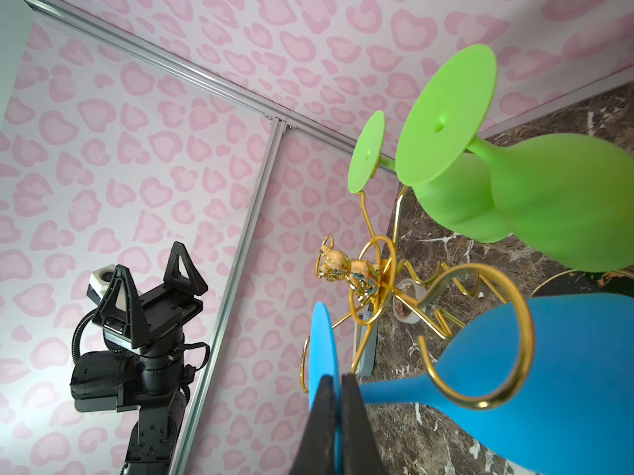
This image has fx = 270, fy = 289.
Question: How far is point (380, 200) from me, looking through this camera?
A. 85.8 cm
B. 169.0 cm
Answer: A

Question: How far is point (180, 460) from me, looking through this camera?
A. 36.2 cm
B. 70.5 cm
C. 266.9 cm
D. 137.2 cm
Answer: B

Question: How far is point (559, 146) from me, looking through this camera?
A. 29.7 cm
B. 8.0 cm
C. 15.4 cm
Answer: C

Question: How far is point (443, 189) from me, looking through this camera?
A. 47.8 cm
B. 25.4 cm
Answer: B

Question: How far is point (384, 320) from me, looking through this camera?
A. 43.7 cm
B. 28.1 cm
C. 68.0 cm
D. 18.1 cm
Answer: C

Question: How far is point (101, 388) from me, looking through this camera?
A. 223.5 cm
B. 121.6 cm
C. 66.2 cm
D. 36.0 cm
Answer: D

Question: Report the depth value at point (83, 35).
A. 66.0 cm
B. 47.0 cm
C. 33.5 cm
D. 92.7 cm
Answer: A

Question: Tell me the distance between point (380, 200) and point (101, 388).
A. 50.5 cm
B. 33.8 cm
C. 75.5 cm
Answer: C

